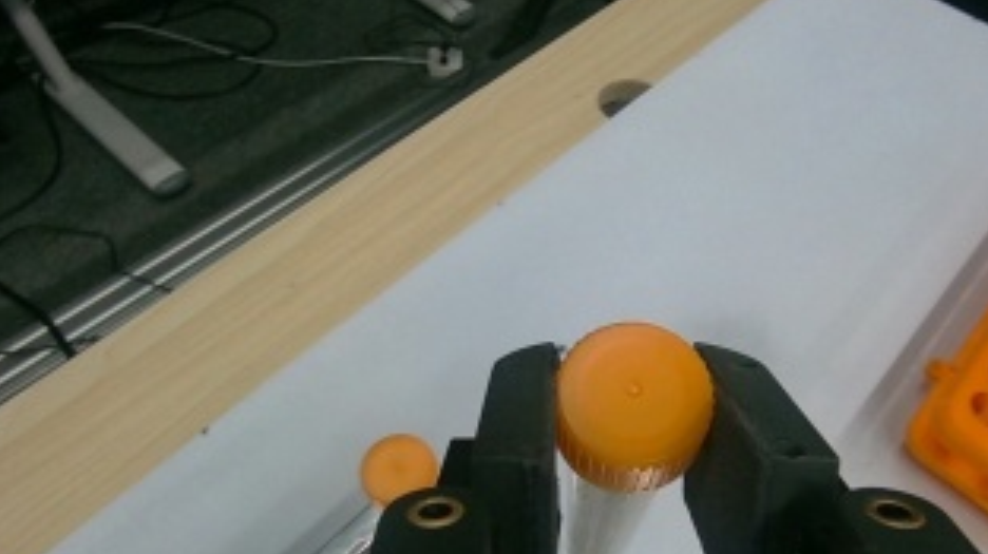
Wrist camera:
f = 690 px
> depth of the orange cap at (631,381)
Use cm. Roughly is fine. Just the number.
9
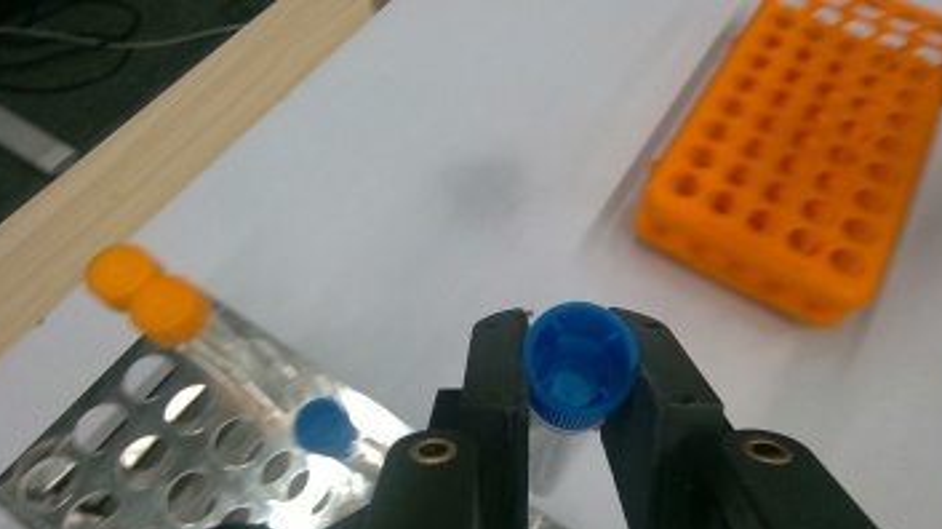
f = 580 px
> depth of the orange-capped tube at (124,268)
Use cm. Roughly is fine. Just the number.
18
